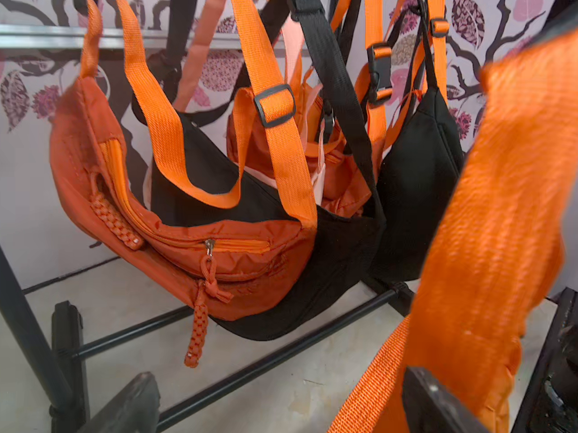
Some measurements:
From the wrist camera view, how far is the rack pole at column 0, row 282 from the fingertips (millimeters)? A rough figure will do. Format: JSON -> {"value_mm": 279}
